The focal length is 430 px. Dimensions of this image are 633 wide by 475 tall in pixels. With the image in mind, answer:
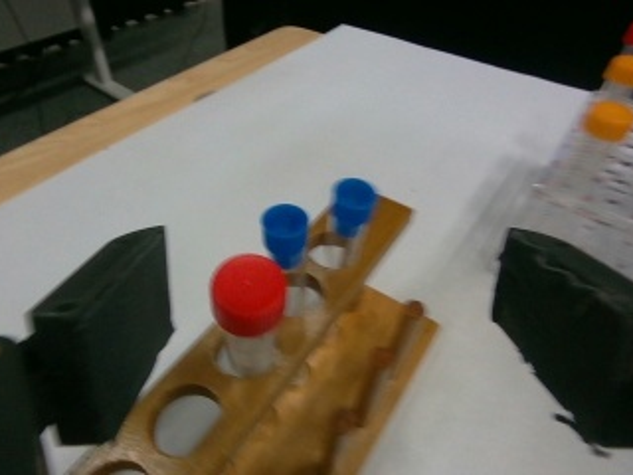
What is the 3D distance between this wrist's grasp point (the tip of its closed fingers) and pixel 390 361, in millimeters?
70

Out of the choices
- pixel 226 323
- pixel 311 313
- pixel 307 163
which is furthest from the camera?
pixel 307 163

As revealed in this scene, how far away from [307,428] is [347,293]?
0.249 feet

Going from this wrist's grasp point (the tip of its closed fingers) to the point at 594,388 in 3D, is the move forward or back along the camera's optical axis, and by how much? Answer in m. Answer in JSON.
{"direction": "back", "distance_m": 0.045}

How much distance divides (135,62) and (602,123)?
2108 mm

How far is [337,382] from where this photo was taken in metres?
0.219

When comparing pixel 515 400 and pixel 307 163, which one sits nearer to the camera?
pixel 515 400

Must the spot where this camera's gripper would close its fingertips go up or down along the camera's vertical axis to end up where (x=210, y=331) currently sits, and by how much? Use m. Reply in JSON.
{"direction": "down", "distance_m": 0.027}

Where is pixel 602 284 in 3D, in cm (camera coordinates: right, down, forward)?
(4.6, 0.7, 7.1)

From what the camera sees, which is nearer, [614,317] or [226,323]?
[614,317]

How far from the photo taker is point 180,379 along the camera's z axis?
0.463ft

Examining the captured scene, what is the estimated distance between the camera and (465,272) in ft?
0.979

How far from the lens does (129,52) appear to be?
2.005 metres

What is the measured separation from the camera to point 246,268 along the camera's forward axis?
116mm

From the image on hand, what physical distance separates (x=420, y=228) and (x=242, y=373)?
21.8 centimetres

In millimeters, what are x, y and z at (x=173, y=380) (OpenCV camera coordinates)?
(-48, 48, 141)

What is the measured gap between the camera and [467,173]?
0.380 metres

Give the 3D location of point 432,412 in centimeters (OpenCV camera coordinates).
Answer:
(6.0, 9.2, 22.7)

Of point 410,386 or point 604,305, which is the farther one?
point 410,386

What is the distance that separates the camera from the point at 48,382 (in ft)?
0.210

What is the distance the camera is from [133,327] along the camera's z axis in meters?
0.076

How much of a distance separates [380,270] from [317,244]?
0.114 meters

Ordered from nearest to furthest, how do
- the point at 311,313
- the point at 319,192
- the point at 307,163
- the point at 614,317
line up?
the point at 614,317, the point at 311,313, the point at 319,192, the point at 307,163

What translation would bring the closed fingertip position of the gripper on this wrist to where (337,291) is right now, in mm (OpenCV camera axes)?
(5, 14, 58)

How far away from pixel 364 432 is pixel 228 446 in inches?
3.69

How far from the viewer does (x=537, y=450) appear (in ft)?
0.713

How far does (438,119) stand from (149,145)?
0.928 feet
